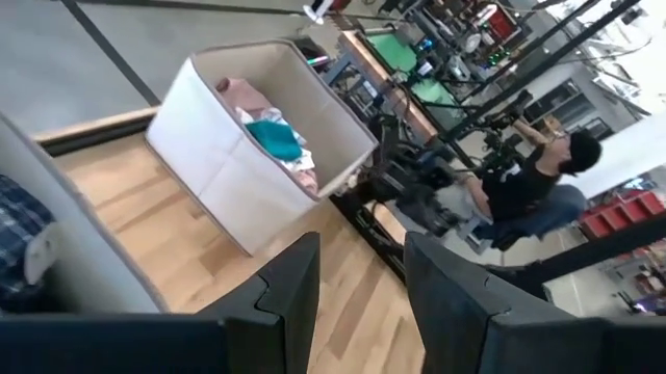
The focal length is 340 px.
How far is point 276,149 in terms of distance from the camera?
24.44 inches

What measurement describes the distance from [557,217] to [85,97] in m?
2.790

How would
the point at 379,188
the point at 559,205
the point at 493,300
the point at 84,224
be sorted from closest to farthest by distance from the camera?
the point at 493,300
the point at 84,224
the point at 379,188
the point at 559,205

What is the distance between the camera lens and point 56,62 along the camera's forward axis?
5.575 feet

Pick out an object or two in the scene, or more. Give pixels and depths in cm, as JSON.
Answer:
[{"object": "person", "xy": [531, 178], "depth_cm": 197.2}]

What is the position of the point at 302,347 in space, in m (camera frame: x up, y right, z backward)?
(-0.036, -0.008, -0.076)

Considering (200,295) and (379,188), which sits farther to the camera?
(379,188)

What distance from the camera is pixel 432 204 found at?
0.621 metres

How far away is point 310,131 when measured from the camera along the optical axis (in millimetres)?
748

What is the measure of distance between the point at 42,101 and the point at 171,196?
1.523 m

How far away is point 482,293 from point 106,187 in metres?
0.572

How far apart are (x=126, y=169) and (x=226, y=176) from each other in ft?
0.522

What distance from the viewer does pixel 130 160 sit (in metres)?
0.548

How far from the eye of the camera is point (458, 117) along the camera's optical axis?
2038 millimetres

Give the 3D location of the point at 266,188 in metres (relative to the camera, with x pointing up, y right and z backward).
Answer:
(0.002, -0.104, -0.511)

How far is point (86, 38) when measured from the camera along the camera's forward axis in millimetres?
1908

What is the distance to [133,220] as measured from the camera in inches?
19.74
